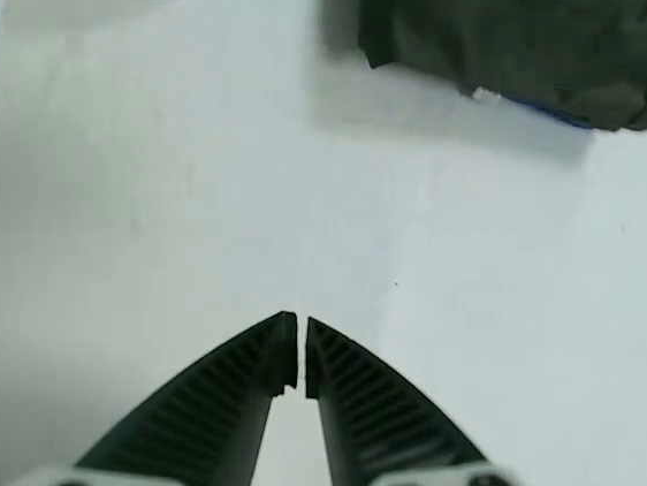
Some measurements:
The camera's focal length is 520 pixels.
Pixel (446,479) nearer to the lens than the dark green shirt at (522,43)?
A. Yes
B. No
A

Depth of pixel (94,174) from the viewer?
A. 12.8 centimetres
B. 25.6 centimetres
B

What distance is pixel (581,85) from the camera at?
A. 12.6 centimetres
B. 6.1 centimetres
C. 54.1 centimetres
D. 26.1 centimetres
D

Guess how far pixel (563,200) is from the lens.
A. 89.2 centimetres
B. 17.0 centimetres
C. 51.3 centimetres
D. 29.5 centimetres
D

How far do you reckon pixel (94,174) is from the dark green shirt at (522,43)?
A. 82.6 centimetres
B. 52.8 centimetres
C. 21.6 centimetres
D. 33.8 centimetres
C

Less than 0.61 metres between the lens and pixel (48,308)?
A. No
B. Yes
B

